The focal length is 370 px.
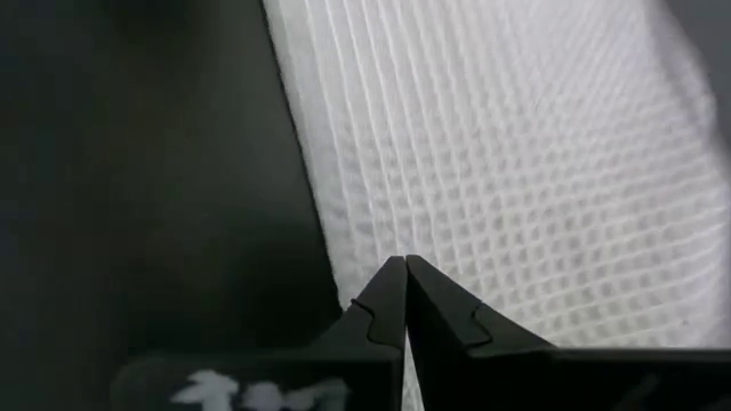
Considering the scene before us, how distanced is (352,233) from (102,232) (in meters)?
0.078

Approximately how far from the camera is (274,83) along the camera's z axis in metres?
0.130

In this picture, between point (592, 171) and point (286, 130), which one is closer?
point (286, 130)

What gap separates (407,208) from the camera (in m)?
0.135

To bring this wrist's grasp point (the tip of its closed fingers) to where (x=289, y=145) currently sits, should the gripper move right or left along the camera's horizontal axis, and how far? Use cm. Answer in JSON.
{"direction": "left", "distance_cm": 3.8}

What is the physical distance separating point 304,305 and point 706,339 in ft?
0.567

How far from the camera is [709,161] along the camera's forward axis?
17.2cm

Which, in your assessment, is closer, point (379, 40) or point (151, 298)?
point (151, 298)

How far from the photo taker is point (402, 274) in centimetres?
8.9

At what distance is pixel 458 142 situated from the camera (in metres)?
0.143

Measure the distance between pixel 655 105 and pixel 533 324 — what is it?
0.120m

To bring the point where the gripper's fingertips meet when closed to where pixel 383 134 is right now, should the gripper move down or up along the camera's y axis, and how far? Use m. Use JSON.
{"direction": "up", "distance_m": 0.046}

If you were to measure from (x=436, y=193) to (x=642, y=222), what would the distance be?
9.6 cm

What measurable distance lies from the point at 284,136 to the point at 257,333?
0.218 ft

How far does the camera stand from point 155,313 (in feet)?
0.368

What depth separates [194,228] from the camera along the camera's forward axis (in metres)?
0.118

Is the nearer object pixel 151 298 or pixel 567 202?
pixel 151 298

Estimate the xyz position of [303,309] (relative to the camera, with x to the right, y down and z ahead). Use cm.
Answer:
(-2.1, 3.4, 12.3)

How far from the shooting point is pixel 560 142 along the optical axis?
15.5 cm

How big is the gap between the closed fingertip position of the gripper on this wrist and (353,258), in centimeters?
2.4

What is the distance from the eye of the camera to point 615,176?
0.159 meters

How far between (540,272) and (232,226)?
0.117 meters

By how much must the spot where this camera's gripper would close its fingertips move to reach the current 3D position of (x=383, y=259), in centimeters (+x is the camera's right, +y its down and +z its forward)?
(-0.5, 0.0, 2.1)

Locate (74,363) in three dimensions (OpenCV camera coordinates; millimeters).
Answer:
(-85, 45, 105)

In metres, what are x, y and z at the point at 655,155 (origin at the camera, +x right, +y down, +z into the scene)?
(0.131, -0.023, 0.166)
